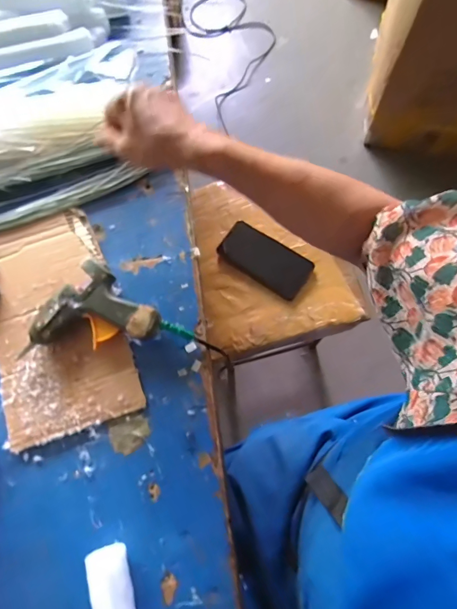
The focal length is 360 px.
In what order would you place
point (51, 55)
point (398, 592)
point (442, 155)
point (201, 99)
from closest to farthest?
point (398, 592) < point (51, 55) < point (442, 155) < point (201, 99)

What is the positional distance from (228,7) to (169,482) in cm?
180.3

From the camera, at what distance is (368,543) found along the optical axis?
222 mm

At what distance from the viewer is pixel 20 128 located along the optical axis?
0.457m

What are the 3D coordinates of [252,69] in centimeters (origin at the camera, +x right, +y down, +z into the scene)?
(9.1, -91.1, 138.0)

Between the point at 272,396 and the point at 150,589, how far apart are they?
0.760 meters

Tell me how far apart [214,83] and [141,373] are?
4.500 ft

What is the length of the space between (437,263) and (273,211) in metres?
0.167

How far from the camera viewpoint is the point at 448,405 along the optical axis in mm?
209

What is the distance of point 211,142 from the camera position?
1.064ft

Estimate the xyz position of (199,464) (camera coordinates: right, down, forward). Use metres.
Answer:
(-0.030, 0.165, 0.367)

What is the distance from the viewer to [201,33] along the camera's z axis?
1454 millimetres

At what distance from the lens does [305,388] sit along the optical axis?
1065 millimetres

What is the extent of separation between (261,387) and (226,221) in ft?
1.873

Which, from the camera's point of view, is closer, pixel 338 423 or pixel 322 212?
pixel 322 212

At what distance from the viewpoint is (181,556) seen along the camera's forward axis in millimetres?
345

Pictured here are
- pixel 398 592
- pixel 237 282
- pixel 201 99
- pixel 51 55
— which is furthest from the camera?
pixel 201 99

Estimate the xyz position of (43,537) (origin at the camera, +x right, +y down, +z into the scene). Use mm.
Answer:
(-187, 236, 361)

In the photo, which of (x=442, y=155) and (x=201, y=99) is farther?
(x=201, y=99)

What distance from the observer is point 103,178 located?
1.522 feet

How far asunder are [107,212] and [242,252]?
0.273 metres

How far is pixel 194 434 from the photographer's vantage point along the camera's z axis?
37.7 cm
